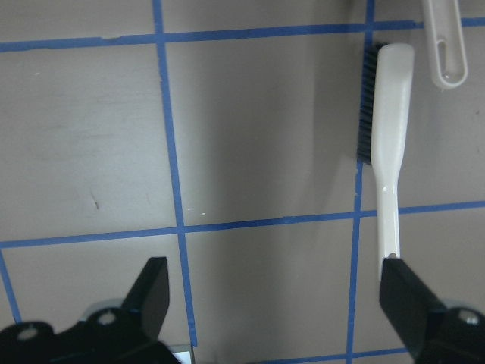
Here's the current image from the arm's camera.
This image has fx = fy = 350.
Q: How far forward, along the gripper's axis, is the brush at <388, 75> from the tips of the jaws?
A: 24.5 centimeters.
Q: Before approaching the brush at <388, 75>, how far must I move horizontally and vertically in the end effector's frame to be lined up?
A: Right 13.1 centimeters, up 10.3 centimeters.
